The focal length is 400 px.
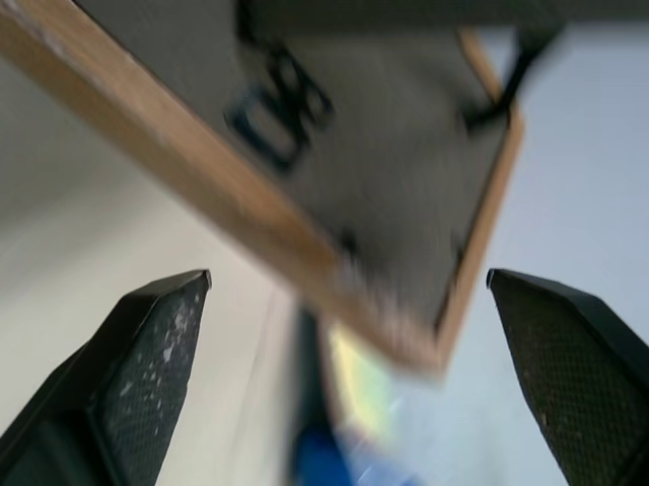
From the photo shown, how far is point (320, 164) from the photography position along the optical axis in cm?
11.7

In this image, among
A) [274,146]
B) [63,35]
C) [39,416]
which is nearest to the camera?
[39,416]

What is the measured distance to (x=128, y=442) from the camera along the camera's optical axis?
0.062 metres

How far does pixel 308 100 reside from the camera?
117mm

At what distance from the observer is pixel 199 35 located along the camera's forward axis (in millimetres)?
95

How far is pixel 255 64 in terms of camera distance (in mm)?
104

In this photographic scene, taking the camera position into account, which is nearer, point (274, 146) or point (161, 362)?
point (161, 362)

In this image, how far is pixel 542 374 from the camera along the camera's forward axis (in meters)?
0.080

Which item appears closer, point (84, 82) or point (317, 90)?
point (84, 82)

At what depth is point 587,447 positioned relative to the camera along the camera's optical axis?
6.8 cm

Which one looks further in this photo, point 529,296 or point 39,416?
point 529,296

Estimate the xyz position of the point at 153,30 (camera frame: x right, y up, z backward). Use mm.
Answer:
(-37, 48, -89)

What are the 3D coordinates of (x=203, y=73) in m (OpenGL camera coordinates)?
(-0.027, 0.040, -0.094)

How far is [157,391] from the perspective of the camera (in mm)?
72

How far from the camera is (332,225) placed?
115mm

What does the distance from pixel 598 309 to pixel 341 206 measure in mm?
70

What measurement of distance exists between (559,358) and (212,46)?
0.103 metres

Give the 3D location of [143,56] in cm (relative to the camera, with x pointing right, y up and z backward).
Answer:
(-3.8, 4.0, -8.5)

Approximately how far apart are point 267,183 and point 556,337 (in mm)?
73

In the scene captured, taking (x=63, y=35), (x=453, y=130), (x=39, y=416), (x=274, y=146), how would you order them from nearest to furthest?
(x=39, y=416) → (x=63, y=35) → (x=274, y=146) → (x=453, y=130)

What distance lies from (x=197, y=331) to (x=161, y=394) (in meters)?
0.024
